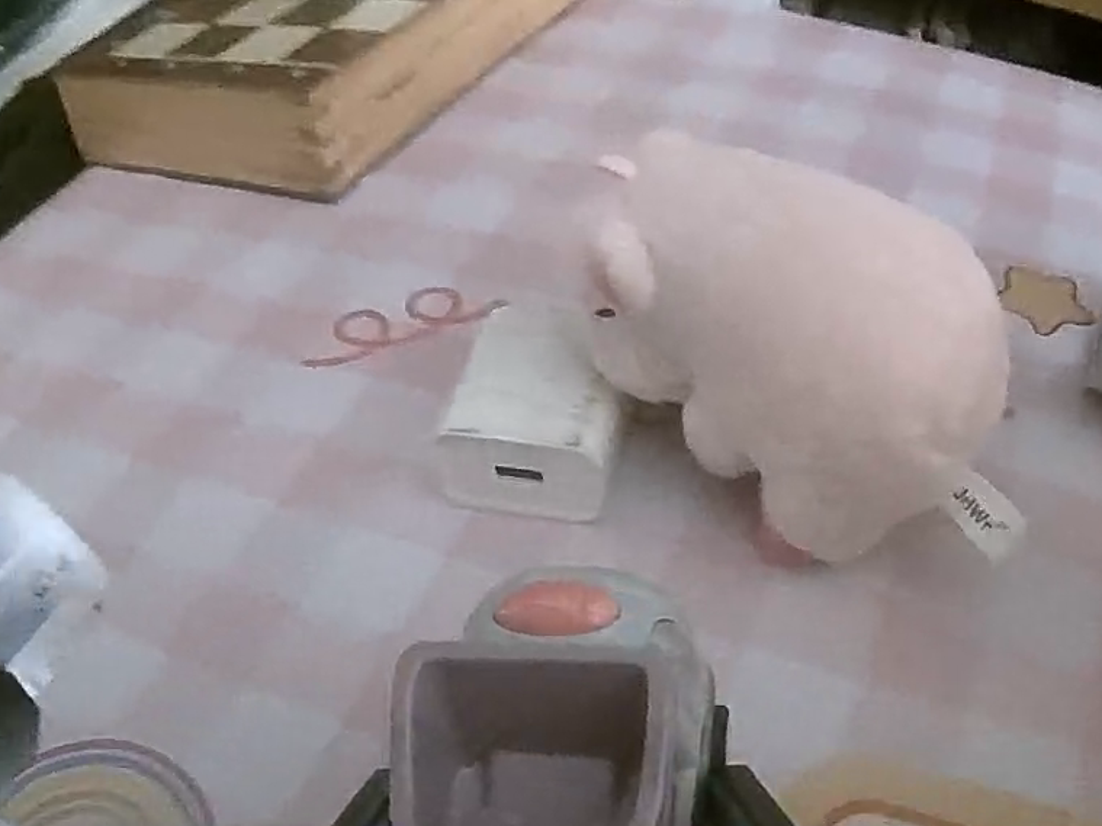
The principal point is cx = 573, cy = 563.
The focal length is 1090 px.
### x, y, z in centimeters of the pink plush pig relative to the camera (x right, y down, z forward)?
[5.7, -4.3, 22.2]

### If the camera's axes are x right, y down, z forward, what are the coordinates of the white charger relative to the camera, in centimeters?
[-0.5, -2.4, 26.2]

